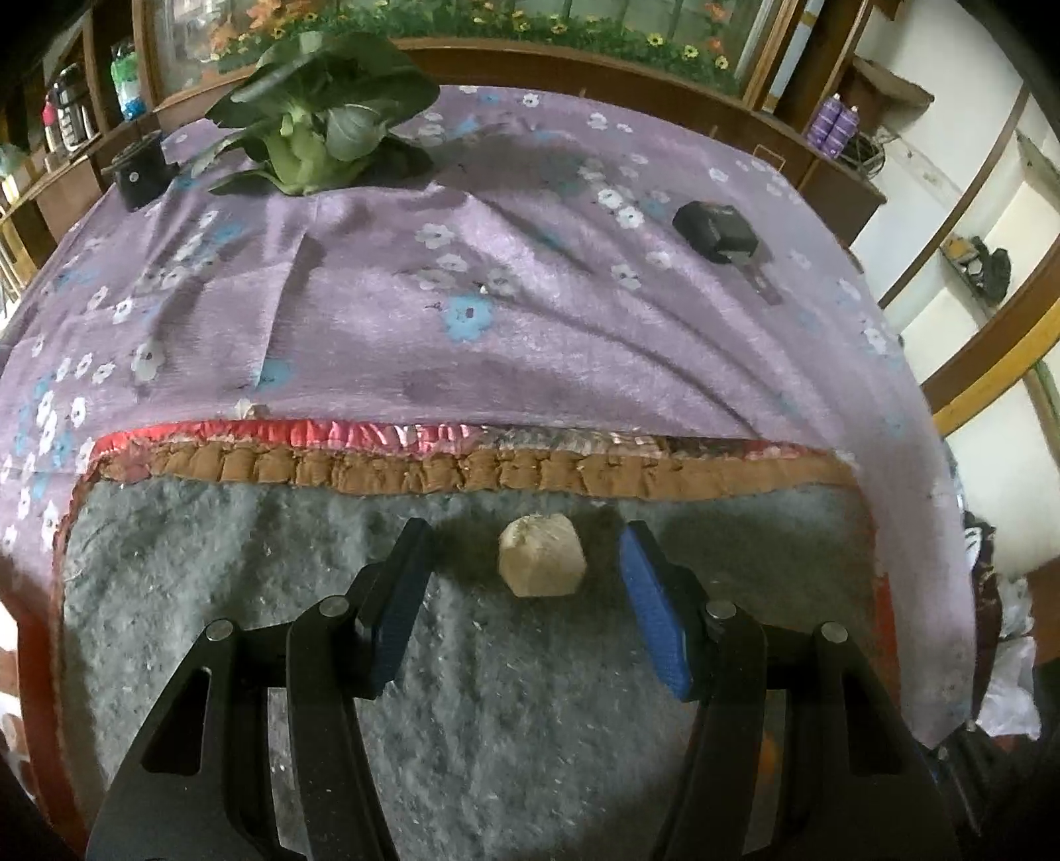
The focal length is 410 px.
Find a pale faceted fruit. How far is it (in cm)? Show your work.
Location: (542, 555)
Edge pixels: (497, 557), (583, 554)
Apparent size = √((583 − 497)² + (557 − 554)²) = 86 px
Real size ≈ 2.6 cm
Depth = focal length × real size / apparent size = 410 × 2.6 / 86 = 12.4 cm
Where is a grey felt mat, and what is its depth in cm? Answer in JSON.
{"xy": [463, 728], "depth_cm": 10.0}
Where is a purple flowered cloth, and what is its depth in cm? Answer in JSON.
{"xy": [530, 318], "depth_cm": 17.3}
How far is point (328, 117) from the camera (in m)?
0.16
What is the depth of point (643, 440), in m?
0.15
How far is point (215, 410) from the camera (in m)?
0.13
